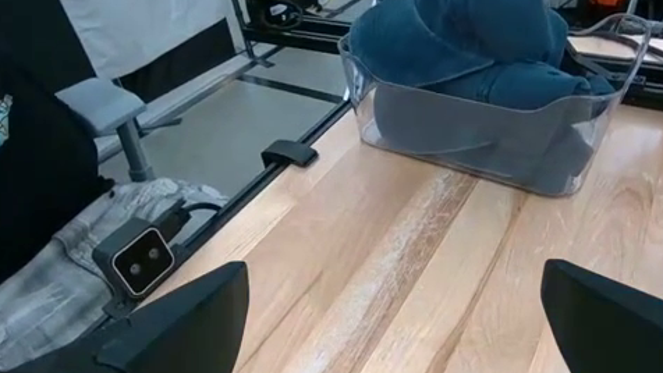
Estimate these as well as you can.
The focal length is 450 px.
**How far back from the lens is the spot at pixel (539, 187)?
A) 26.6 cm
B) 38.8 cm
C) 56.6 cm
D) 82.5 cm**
B)

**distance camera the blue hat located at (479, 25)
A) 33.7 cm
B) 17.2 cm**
A)

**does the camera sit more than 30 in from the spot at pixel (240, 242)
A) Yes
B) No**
B)

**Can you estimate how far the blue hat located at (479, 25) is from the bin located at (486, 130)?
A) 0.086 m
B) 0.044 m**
A)

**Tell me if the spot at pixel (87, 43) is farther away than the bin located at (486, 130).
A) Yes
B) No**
A)

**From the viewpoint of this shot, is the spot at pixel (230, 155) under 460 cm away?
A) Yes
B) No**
A)

